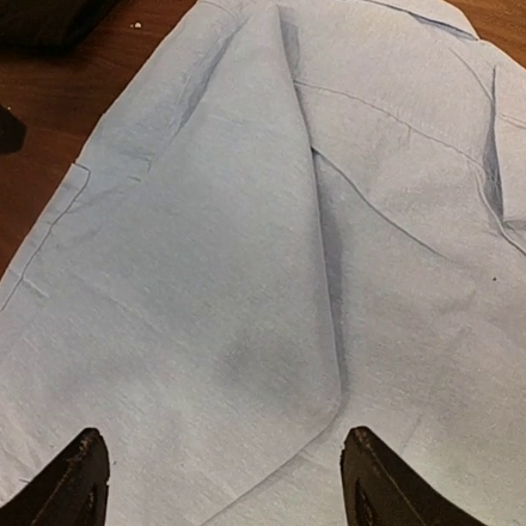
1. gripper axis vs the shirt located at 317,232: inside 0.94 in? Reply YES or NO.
NO
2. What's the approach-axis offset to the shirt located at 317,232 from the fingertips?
12.8 cm
